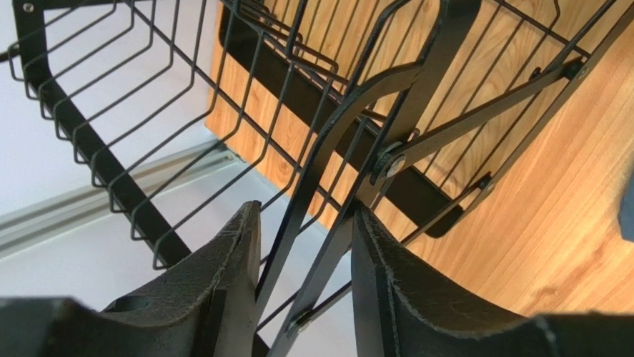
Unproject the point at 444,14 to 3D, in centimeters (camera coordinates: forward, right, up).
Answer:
(10.2, 2.8, 3.7)

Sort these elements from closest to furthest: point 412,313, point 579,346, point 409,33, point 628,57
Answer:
1. point 579,346
2. point 412,313
3. point 628,57
4. point 409,33

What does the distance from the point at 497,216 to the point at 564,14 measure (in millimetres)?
165

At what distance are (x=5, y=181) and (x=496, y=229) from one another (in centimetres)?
47.8

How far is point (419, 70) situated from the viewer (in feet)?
0.362

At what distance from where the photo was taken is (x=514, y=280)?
0.401 metres

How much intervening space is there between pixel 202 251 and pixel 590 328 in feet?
0.271

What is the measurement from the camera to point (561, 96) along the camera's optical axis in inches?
10.83

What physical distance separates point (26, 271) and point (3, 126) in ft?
0.507

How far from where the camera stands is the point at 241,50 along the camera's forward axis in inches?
18.25

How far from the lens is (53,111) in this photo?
0.302 meters

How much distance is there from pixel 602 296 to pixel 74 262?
19.71 inches

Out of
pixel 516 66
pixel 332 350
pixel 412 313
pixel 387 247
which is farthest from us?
pixel 332 350

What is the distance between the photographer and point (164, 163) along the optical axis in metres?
0.614

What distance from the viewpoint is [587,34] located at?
0.299 m

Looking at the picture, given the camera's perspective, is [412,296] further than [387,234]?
No

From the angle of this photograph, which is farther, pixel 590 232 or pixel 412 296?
pixel 590 232

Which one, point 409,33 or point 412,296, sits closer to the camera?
point 412,296

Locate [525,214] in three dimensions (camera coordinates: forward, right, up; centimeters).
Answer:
(37.2, 16.6, -2.8)

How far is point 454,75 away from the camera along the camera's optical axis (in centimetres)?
36.8

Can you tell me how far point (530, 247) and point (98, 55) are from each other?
44.1 cm

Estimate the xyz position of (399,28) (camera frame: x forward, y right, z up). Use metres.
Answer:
(0.386, 0.070, 0.126)

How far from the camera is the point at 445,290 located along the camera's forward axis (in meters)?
0.083
